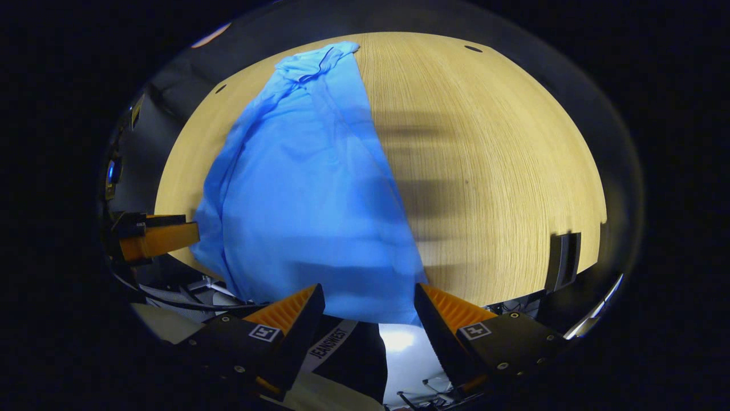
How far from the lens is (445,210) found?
151 mm

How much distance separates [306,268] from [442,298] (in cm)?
12.6

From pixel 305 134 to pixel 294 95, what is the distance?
4.02 inches

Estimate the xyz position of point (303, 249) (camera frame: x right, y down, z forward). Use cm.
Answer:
(-6.1, 4.4, 16.6)

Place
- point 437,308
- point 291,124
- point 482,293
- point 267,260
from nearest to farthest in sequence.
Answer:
point 437,308 → point 482,293 → point 267,260 → point 291,124

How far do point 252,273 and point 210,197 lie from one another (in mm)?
128

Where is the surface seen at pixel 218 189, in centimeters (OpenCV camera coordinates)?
(-20.0, -3.2, 18.6)

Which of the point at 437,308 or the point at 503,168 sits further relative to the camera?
the point at 503,168

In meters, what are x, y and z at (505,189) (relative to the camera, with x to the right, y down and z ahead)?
(0.139, -0.024, 0.142)

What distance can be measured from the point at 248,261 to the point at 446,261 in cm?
21.0

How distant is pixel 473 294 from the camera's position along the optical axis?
0.131 meters

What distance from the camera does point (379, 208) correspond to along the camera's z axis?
0.157 meters

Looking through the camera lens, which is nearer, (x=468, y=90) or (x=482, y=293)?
(x=482, y=293)

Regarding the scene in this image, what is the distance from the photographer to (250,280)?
0.555ft

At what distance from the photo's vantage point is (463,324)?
72 millimetres

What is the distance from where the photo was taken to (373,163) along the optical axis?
0.160 m

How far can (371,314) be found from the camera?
0.148 metres

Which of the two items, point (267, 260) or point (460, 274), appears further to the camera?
point (267, 260)

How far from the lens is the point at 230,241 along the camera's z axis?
0.181 metres

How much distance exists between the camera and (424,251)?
0.148 meters

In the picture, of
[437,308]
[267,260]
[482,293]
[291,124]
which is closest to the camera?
[437,308]

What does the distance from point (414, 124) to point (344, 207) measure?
0.413 ft

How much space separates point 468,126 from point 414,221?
13.8cm
